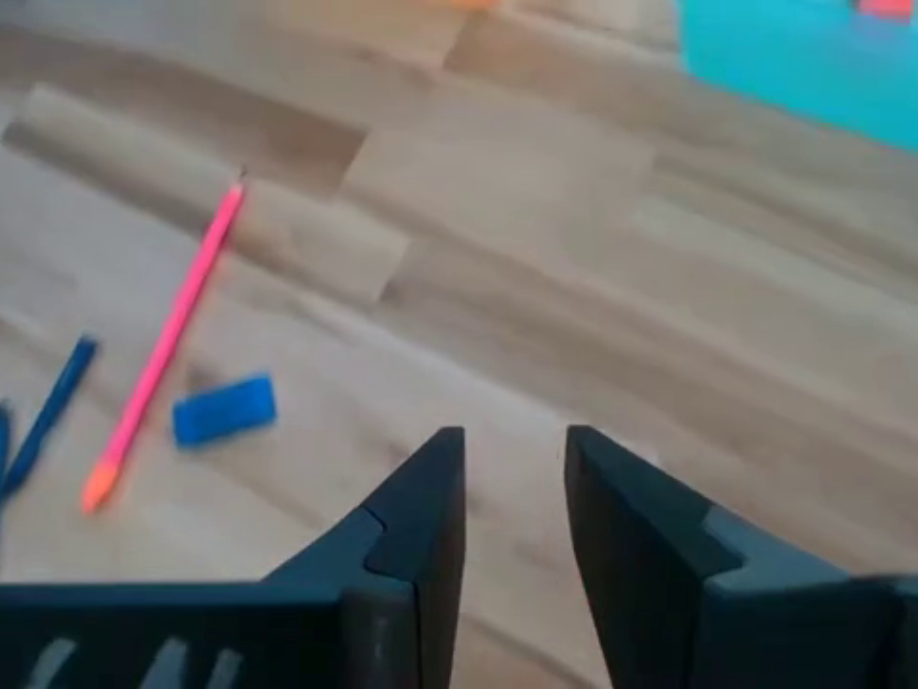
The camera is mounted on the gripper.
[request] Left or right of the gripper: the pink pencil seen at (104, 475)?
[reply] left
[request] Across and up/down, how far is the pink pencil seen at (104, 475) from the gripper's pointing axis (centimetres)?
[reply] 18.6 to the left and 10.9 down
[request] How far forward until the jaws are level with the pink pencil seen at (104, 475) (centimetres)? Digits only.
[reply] 16.2
